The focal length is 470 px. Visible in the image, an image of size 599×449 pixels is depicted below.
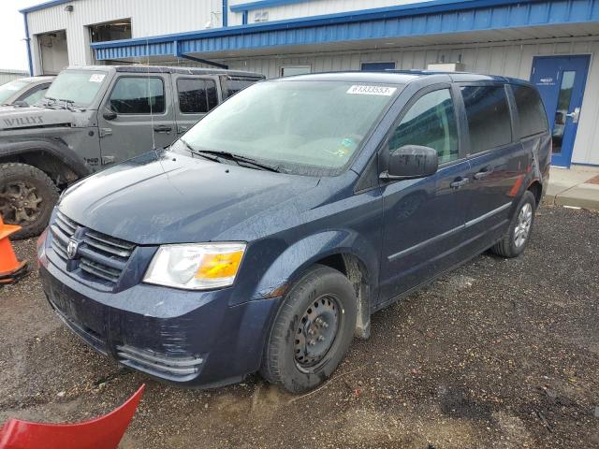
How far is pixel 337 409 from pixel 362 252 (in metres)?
0.89

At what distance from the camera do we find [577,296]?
4.20 m

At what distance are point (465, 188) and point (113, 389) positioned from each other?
110 inches

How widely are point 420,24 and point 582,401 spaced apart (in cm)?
835

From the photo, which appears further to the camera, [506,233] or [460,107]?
[506,233]

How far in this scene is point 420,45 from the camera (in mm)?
10945

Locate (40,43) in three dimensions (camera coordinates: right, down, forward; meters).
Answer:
(-13.54, -9.48, 24.55)

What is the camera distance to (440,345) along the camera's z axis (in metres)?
3.31

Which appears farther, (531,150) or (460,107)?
(531,150)

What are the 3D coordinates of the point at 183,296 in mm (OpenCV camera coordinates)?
(-525, 329, 2129)

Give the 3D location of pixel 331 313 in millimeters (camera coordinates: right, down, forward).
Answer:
(188, 520, 2730)

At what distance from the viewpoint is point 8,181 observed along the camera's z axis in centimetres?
510

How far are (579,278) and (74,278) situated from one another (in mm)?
4521

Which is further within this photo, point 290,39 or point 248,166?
point 290,39

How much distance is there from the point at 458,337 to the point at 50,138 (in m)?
4.88

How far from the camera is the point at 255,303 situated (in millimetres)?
2238

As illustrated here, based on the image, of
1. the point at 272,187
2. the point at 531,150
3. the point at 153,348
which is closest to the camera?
the point at 153,348

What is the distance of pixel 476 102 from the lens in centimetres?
383

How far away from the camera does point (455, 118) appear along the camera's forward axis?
3.55m

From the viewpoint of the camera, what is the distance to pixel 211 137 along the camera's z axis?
3459 mm

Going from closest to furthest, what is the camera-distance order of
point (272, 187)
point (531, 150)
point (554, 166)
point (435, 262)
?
point (272, 187) → point (435, 262) → point (531, 150) → point (554, 166)

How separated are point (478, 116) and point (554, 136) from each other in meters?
7.51

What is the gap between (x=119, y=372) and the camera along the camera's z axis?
2840mm
